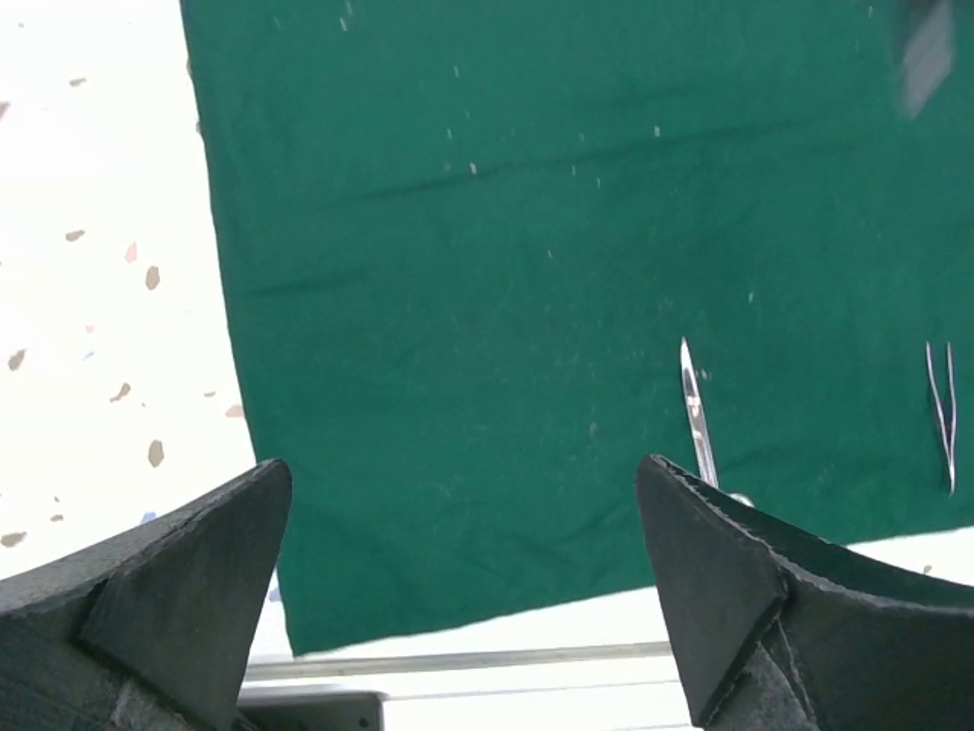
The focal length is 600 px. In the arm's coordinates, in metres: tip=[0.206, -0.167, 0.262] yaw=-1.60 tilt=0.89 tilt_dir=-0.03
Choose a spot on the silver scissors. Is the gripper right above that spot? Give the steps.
Silver scissors: at (948, 430)
Going straight down, the gripper lands at: (478, 427)
Offset right in the image ≈ 0.320 m
Offset up in the image ≈ -0.004 m
Image right, in the arm's axes = (cos(yaw), sin(yaw)) = (cos(-1.60), sin(-1.60)) = (-0.029, -1.000)
Image up, in the arm's axes = (-sin(yaw), cos(yaw)) = (1.000, -0.029)
Move = offset right · image right + offset up · image up = 0.320 · (-0.029, -1.000) + (-0.004) · (1.000, -0.029) = (-0.013, -0.320) m
New position = tip + move = (0.206, -0.167) + (-0.013, -0.320) = (0.193, -0.487) m
Length of the move = √((-0.013)² + (-0.320)²) = 0.320 m
Lined up (within 0.02 m)? 0.320 ≥ 0.02, so no
